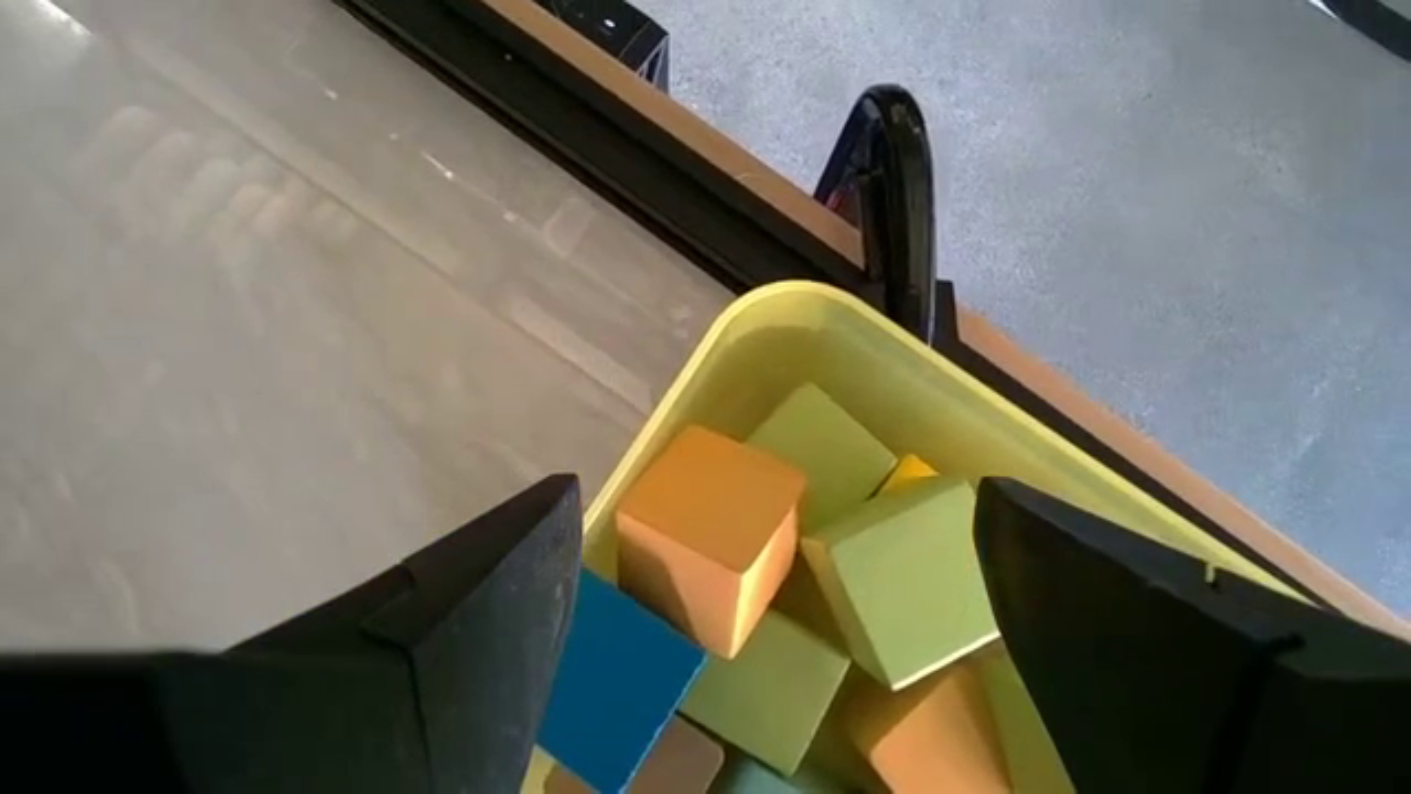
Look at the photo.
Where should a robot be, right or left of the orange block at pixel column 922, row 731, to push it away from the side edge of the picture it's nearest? right
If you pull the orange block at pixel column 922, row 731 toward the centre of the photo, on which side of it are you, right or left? left
